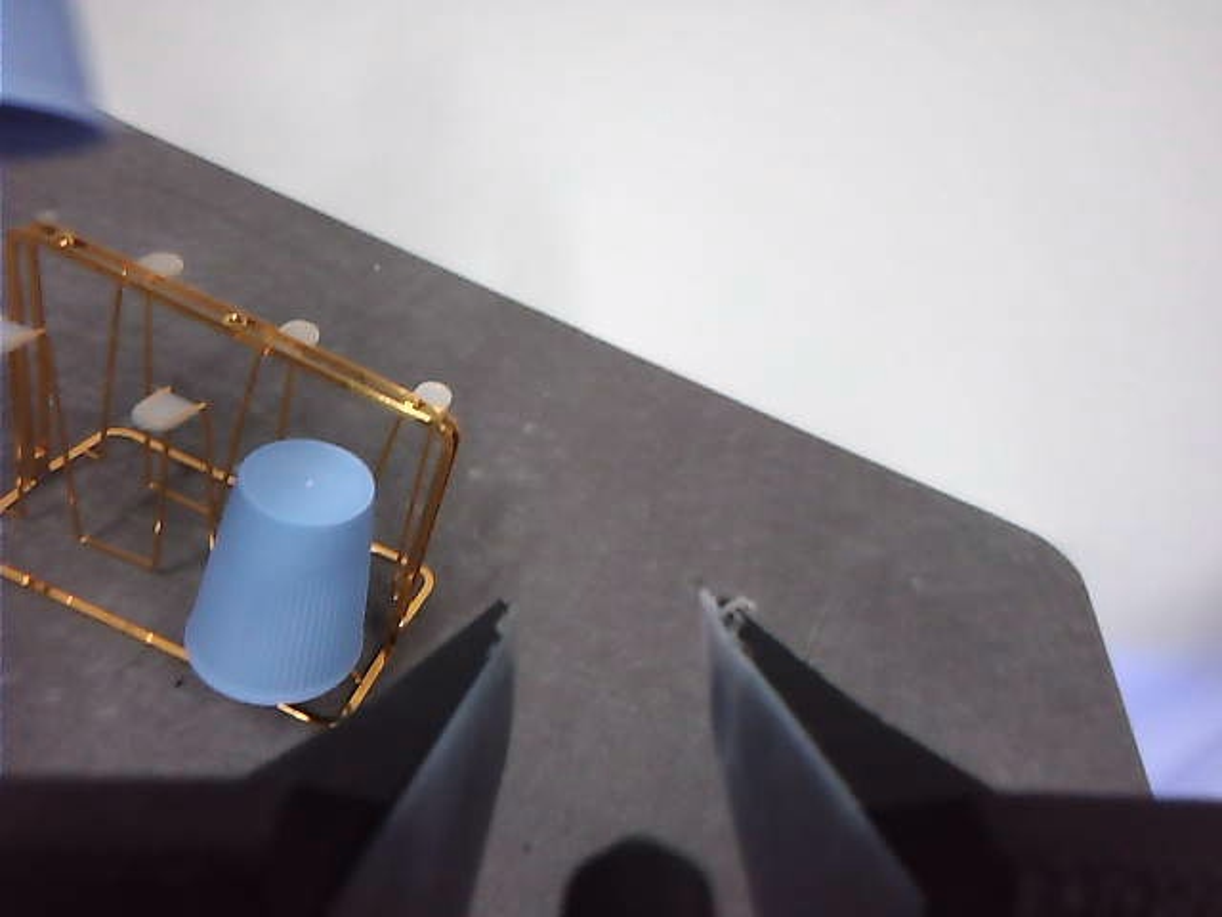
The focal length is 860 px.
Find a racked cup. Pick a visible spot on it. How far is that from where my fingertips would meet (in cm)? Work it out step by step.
Where the fingertips would meet: pixel (625, 621), depth ≈ 13.4 cm
Racked cup: pixel (287, 575), depth ≈ 36.3 cm
Ahead = object depth - fingertip depth = 36.3 - 13.4 = 22.9 cm
Right of the fingertips ≈ -14.2 cm
Down from the fingertips ≈ 2.5 cm
Total distance = √(ahead² + right² + down²) = √(22.9² + (-14.2)² + 2.5²) = 27.1 cm
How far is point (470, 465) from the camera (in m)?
0.642
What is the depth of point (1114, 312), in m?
0.745
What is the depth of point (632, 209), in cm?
78.6
